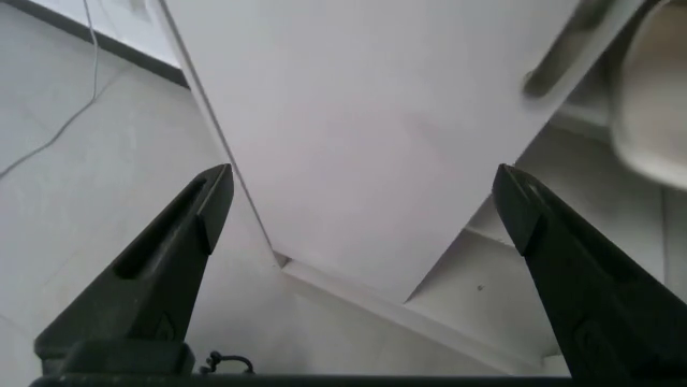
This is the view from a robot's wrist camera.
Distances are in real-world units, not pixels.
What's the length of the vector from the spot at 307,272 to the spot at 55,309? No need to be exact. 19 inches
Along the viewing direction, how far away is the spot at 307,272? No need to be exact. 27 inches
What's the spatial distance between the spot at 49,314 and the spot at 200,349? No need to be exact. 12 inches
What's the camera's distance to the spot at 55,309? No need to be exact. 27 inches
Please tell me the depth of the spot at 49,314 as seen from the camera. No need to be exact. 26 inches
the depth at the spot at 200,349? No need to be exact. 25 inches
